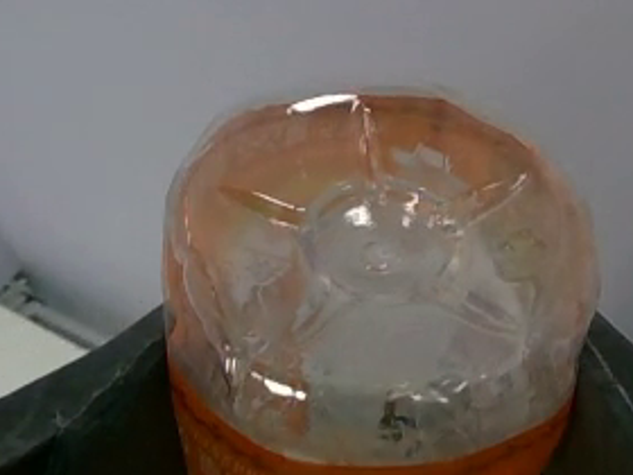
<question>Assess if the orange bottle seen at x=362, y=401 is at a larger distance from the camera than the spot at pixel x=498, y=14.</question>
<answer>No.</answer>
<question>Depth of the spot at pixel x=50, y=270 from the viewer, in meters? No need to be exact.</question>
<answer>Approximately 0.75 m.</answer>
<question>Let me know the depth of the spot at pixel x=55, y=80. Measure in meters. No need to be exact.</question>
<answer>Its depth is about 0.51 m.</answer>
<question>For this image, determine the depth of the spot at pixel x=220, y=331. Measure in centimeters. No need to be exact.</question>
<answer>Maybe 11 cm.</answer>
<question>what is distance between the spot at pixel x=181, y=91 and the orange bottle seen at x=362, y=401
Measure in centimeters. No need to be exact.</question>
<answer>That's roughly 37 cm.</answer>
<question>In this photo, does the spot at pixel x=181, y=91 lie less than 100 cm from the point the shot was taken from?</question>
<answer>Yes.</answer>
